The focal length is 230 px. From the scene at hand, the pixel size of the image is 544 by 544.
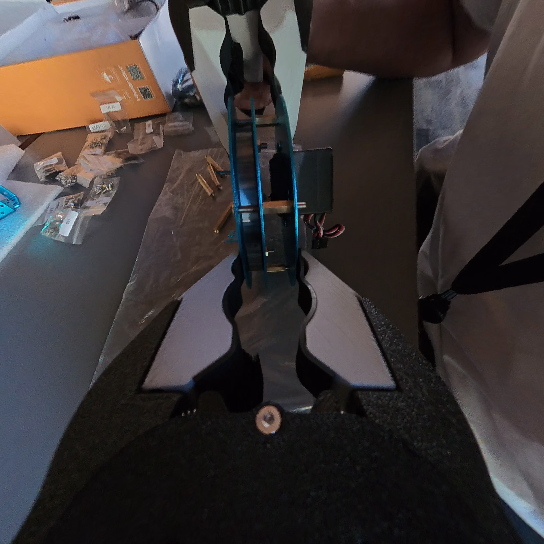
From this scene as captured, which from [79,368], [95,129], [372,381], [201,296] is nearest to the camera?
[372,381]

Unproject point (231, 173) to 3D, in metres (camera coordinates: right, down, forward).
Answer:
(-0.020, -0.048, 0.111)

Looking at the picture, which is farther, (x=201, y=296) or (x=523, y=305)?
(x=523, y=305)

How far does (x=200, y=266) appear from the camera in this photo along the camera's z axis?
0.226 m

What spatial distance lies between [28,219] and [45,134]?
0.215 m

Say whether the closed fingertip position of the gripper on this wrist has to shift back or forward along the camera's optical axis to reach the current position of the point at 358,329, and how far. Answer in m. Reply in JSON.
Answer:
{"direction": "back", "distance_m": 0.073}

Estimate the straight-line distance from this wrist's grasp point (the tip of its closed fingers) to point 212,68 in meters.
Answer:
0.129

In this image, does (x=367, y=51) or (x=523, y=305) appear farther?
(x=367, y=51)

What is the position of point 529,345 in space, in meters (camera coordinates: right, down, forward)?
(0.194, 0.055, 0.172)

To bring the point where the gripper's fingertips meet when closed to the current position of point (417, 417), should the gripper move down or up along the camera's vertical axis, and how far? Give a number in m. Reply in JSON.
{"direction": "down", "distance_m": 0.050}

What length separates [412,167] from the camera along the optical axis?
258 mm

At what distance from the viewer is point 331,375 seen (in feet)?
0.216

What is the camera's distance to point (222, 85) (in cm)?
15.4

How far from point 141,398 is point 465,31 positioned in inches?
18.57

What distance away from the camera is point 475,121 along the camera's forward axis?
200 millimetres

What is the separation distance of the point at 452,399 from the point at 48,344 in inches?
11.30

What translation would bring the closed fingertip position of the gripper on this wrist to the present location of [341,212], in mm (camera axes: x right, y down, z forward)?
(72, -48, 86)

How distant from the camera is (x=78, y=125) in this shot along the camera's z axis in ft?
1.235

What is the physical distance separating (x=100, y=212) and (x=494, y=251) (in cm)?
38.5

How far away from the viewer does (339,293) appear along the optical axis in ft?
0.314

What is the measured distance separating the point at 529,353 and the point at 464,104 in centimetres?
201.7

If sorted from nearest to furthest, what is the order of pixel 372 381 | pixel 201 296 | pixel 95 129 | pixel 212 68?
1. pixel 372 381
2. pixel 201 296
3. pixel 212 68
4. pixel 95 129

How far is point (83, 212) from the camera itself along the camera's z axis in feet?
0.879

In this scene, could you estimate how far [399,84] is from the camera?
1.107 ft

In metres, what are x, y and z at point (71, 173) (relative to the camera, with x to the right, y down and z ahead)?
(-0.278, -0.136, 0.316)

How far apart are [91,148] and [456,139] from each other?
1.878 feet

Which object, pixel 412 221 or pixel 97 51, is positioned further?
pixel 97 51
